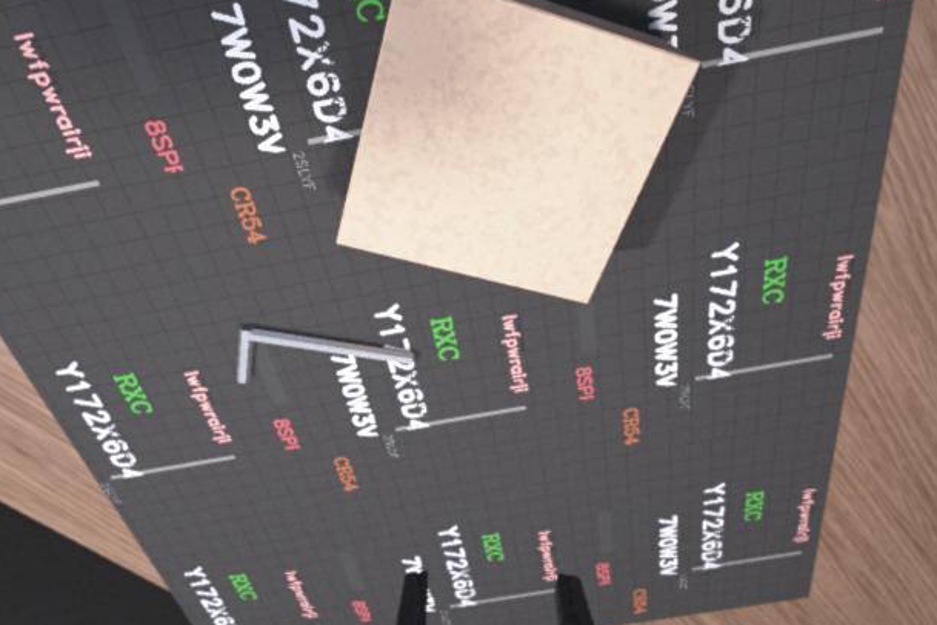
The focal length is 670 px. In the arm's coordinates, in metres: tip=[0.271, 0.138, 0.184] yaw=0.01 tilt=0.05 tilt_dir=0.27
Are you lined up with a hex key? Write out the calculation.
Hex key: at (308, 344)
Spot straight below the gripper: (452, 221)
Offset right in the image ≈ -0.064 m
Offset up in the image ≈ -0.081 m
Image right, in the arm's axes = (cos(yaw), sin(yaw)) = (cos(0.01), sin(0.01)) = (1.000, 0.010)
Image up, in the arm's axes = (-sin(yaw), cos(yaw)) = (-0.010, 1.000)
Move = offset right × image right + offset up × image up = -0.064 × (1.000, 0.010) + (-0.081) × (-0.010, 1.000) = (-0.063, -0.082) m
Goal = tip + move = (0.271, 0.138) + (-0.063, -0.082) = (0.208, 0.056) m
Length of the move = √((-0.063)² + (-0.082)²) = 0.103 m
Lined up (within 0.02 m)? 0.103 ≥ 0.02, so no
